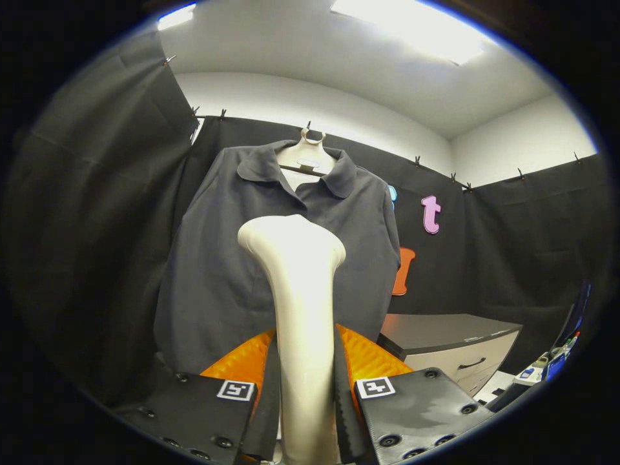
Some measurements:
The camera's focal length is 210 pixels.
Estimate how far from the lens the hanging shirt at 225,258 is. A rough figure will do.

Close to 1 foot.

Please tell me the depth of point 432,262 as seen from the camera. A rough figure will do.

It's 4 feet away.

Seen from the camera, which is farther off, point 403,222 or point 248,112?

I think point 248,112.

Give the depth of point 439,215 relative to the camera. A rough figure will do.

About 4 feet from the camera.

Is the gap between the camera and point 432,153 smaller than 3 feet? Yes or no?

No.

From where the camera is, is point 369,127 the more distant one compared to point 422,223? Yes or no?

Yes.

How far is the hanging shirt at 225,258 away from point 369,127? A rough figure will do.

Just about 8 feet.

